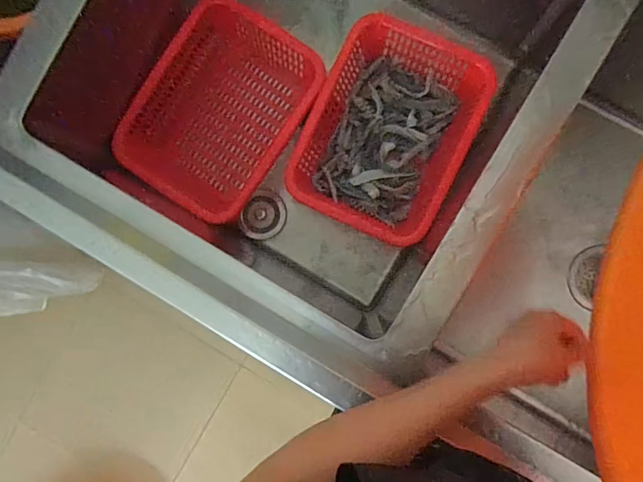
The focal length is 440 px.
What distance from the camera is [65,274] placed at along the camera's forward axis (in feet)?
3.206

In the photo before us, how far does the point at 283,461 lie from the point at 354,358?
0.558ft

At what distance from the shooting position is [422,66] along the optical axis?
2.309ft

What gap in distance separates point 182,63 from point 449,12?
0.451 meters

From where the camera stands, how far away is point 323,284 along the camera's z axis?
0.759 m

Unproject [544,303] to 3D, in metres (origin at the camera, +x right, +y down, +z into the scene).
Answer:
(0.381, 0.106, 0.747)

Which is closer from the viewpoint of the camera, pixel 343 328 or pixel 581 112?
pixel 343 328

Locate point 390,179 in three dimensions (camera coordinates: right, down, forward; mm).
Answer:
(115, -102, 738)

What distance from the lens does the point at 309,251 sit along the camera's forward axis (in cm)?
75.8

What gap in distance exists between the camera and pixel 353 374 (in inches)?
19.26

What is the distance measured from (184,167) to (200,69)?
159mm

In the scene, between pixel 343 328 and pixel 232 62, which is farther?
pixel 232 62

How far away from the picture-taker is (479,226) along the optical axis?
19.03 inches

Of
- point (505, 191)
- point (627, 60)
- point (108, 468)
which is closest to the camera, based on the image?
point (505, 191)

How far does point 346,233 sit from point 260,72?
30.5 cm

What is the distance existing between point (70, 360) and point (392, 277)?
3.522 ft

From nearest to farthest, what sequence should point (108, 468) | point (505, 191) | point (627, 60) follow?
point (505, 191)
point (627, 60)
point (108, 468)

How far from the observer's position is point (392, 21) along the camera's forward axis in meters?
0.667

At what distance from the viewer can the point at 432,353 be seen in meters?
0.496

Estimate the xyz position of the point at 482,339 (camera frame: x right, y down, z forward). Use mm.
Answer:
(293, 180, 798)

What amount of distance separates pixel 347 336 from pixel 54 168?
38.8cm

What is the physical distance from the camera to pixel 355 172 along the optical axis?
739 mm

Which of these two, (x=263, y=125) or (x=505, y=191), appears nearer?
(x=505, y=191)
